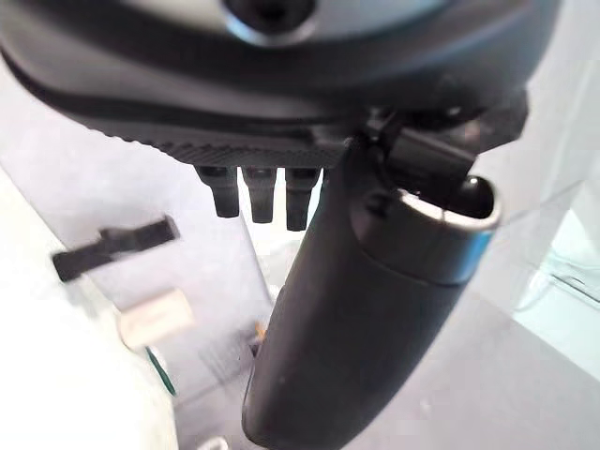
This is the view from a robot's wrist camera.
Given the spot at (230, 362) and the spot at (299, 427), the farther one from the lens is the spot at (230, 362).
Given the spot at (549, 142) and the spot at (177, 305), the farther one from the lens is the spot at (549, 142).
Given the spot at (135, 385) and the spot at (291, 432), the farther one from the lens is the spot at (135, 385).
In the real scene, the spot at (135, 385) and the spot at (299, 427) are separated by 23.7 inches, point to point.
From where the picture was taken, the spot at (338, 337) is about 3.4 inches away.
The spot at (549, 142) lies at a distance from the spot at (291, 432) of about 47.7 inches.
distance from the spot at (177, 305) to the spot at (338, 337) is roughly 24.6 inches
